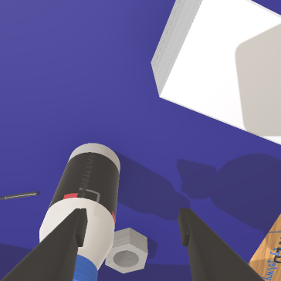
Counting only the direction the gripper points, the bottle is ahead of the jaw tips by four centimetres.
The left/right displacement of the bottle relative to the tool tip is two centimetres left.
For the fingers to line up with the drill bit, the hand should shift eleven centimetres left.
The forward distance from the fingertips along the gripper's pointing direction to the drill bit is ten centimetres.
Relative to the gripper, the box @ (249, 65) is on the right.
